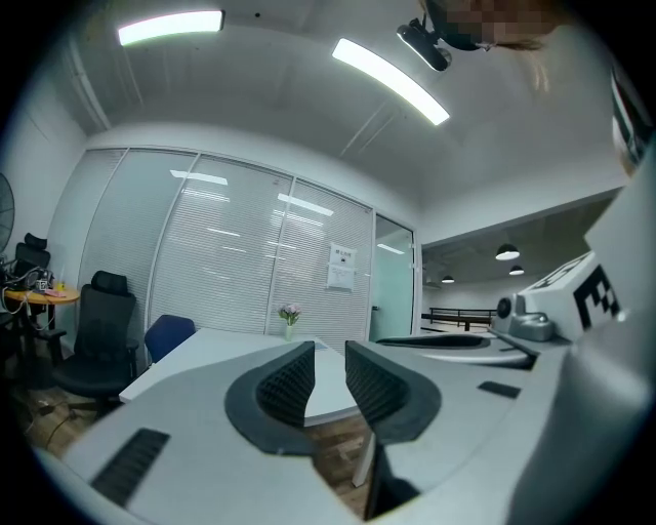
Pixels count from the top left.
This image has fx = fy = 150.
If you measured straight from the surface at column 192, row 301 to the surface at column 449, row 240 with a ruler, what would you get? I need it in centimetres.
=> About 312.1 centimetres
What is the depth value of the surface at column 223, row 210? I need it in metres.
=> About 1.213 metres
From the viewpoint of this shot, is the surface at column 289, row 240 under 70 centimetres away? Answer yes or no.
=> No
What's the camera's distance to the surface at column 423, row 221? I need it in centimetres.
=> About 233.9 centimetres
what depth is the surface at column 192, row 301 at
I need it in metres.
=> About 0.998 metres
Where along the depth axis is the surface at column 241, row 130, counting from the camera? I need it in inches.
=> About 53.1 inches
